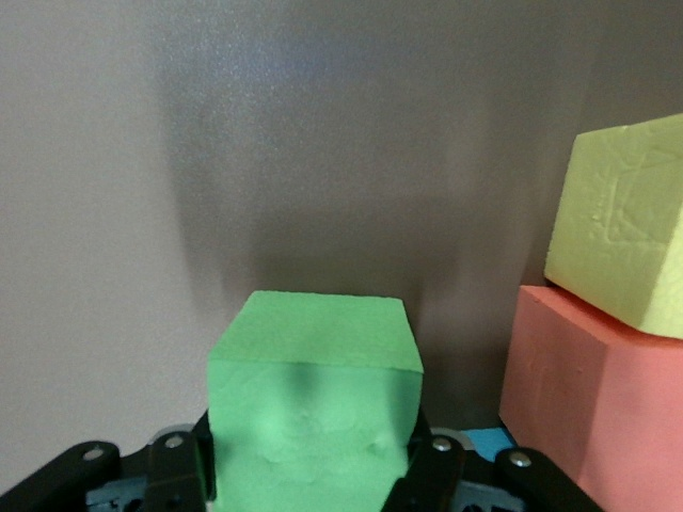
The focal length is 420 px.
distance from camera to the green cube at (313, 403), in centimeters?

11.4 centimeters

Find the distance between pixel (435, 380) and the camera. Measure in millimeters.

180 millimeters

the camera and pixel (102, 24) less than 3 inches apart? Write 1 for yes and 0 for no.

0

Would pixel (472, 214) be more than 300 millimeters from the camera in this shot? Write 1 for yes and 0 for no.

0

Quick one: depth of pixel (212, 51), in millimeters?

148 millimeters

